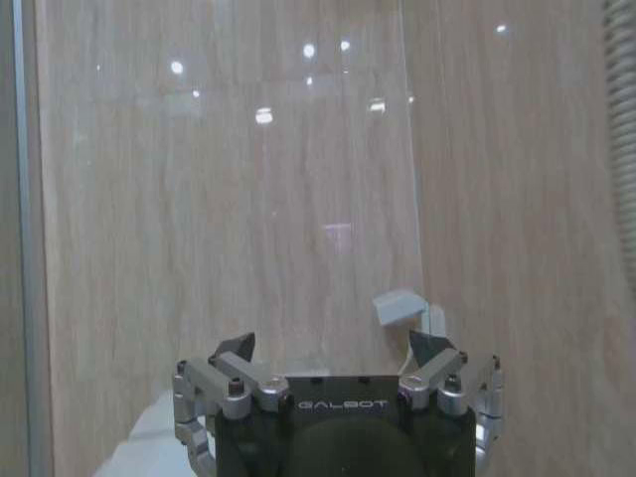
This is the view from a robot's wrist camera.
Prompt: i need the depth for the spot at (167,197)
Response: 82.0 centimeters

Prompt: The spot at (314,58) to the spot at (167,197), how far?
Response: 46.0 centimeters

Prompt: Depth estimate for the spot at (50,326), please.
Response: 81.5 centimeters

